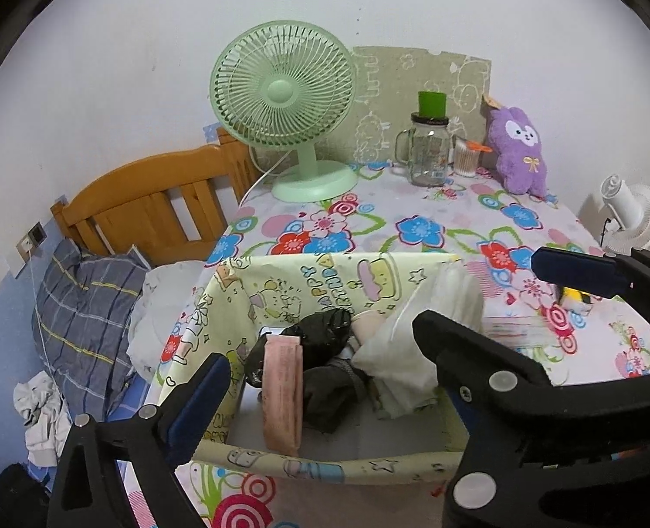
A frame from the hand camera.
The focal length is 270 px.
Depth check: which is nearer the camera, the surface at column 281, row 451 or the surface at column 165, row 444?
The surface at column 165, row 444
Depth check: which is nearer the camera, the surface at column 322, row 246 or the surface at column 389, row 478?
The surface at column 389, row 478
Depth check: which is nearer the camera, the surface at column 506, row 95 or the surface at column 316, row 290?
The surface at column 316, row 290
What's the 3D distance the surface at column 389, row 478 to the surface at column 316, row 290?
Approximately 15.5 cm
Estimate depth: the surface at column 322, row 65.
Approximately 29.7 cm
What's the as-the-crow-flies distance from the surface at column 281, row 451 to the surface at column 322, row 65?
Approximately 43.6 cm
